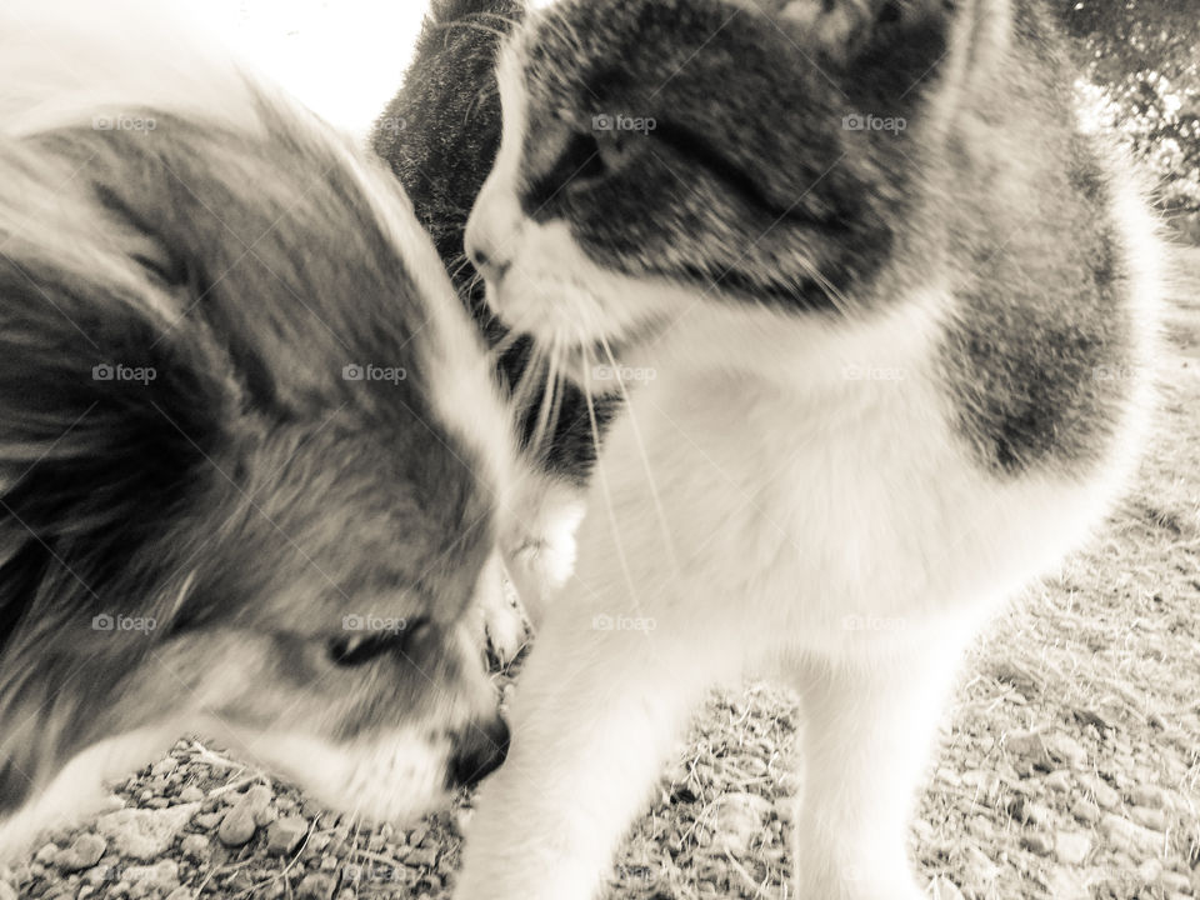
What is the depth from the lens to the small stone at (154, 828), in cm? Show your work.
Opposite edges: (98, 818), (199, 809)
Physical size parallel to the image plane: about 2.5 cm
Size in the image = sqrt((199 - 98)^2 + (818 - 809)^2) = 101 px
Focal length: about 1200 px
Distance from the camera = focal length * physical size / size in the image = 1200 * 2.5 / 101 = 29.7 cm
